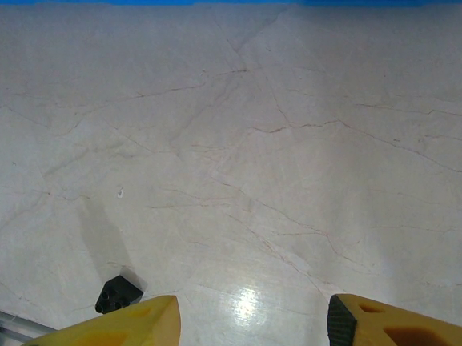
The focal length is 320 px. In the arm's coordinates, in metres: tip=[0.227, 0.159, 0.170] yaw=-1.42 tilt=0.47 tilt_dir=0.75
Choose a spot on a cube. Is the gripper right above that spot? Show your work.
Cube: at (119, 294)
Spot straight below the gripper: (309, 222)
Gap right in the picture ≈ -0.170 m
Gap up in the picture ≈ -0.071 m
Picture right, in the arm's axes = (cos(yaw), sin(yaw)) = (cos(-1.42), sin(-1.42)) = (0.150, -0.989)
Picture up, in the arm's axes = (-sin(yaw), cos(yaw)) = (0.989, 0.150)
Move = gap right × picture right + gap up × picture up = -0.170 × (0.150, -0.989) + (-0.071) × (0.989, 0.150) = (-0.096, 0.157) m
Goal = tip + move = (0.227, 0.159) + (-0.096, 0.157) = (0.131, 0.316) m
Length of the move = √((-0.096)² + 0.157²) = 0.184 m
Lined up (within 0.02 m)? 0.184 ≥ 0.02, so no
